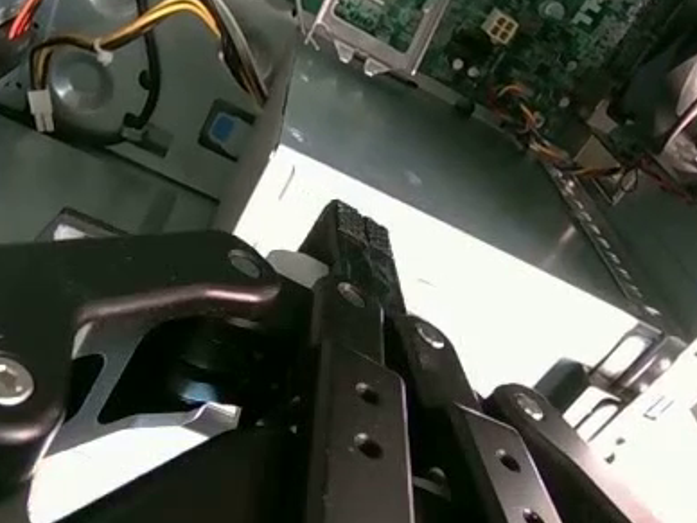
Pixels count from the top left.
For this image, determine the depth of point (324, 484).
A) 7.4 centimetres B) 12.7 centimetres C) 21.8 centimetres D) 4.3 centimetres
A)
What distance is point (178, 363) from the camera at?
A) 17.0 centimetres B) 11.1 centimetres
B)
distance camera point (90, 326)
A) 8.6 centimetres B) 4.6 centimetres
A)
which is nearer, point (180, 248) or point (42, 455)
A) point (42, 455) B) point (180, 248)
A)
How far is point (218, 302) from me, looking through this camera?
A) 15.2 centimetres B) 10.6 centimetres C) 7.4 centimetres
B)
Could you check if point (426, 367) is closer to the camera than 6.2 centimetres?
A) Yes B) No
B)
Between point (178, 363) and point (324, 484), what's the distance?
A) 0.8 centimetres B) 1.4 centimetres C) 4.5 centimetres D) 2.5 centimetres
C)
